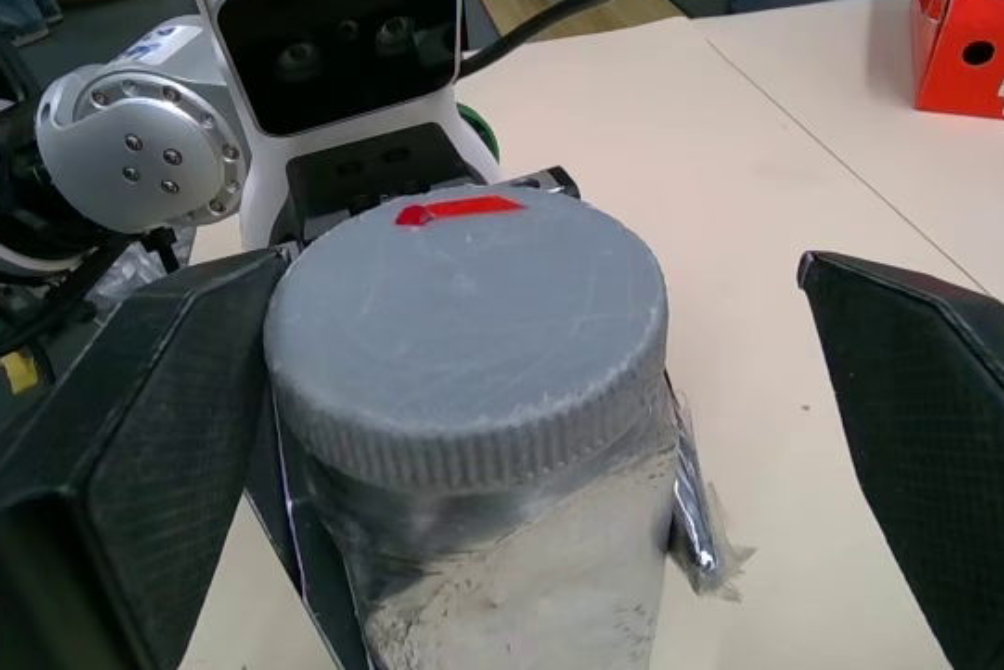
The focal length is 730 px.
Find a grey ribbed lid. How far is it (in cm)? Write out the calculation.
Pixel: (453, 355)
Edge pixels: (266, 339), (665, 339)
Size in pixels = 665 − 266 = 399 px
True size ≈ 4.1 cm
Depth = focal length × true size / size in pixels = 730 × 4.1 / 399 = 7.5 cm
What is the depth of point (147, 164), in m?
0.225
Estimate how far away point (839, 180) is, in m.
0.426
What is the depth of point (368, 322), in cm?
7.7
